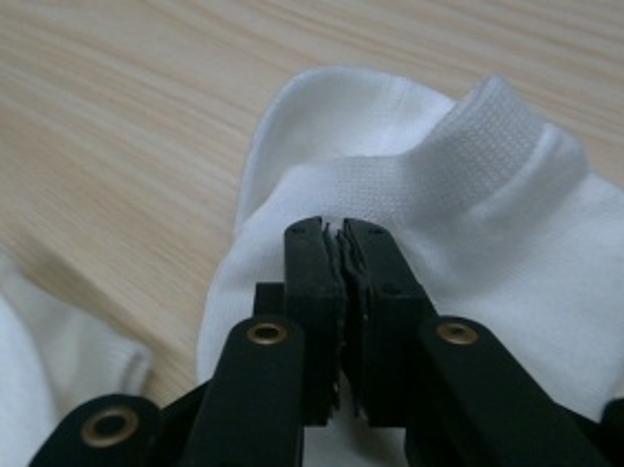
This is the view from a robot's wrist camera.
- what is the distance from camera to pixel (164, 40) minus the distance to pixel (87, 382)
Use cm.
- 6.3cm
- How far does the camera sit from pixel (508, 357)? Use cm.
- 6.3cm
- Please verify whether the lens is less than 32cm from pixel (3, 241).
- yes
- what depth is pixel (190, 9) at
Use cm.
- 16.9cm
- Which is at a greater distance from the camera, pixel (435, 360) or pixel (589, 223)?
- pixel (589, 223)
